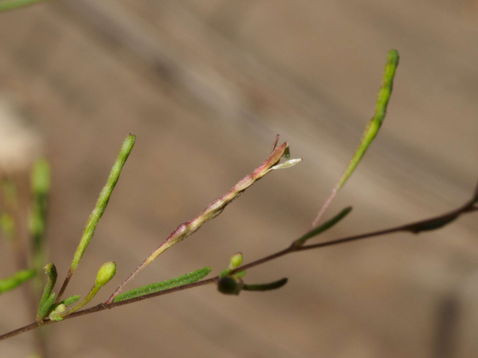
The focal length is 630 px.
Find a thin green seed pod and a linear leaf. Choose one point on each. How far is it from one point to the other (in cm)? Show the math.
Thin green seed pod: pixel (369, 127), depth ≈ 5.2 cm
Linear leaf: pixel (164, 284), depth ≈ 5.1 cm
Gap across the image ≈ 2.1 cm
Depth gap = 5.2 - 5.1 = 0.1 cm
Distance = √(gap across the image² + depth gap²) = √(2.1² + 0.1²) = 2.1 cm
